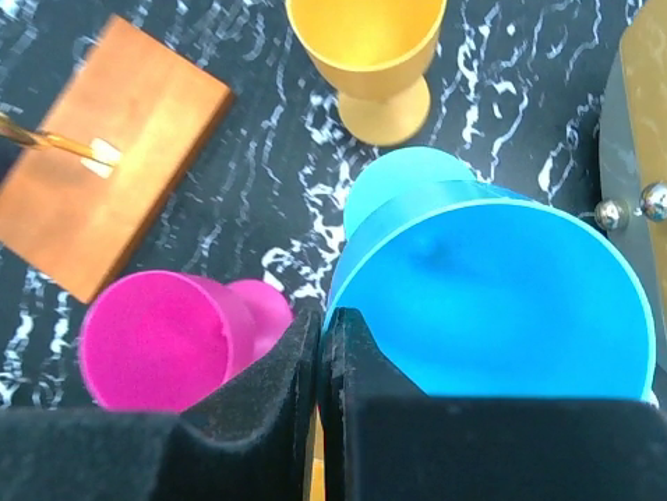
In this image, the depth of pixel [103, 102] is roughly 45.7 centimetres.
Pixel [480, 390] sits 17.3 centimetres from the camera.
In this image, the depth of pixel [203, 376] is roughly 33.9 centimetres.
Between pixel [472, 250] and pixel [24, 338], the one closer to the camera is pixel [472, 250].
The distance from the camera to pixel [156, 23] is 47.7 centimetres.
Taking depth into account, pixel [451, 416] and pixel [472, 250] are 15.7 centimetres apart.
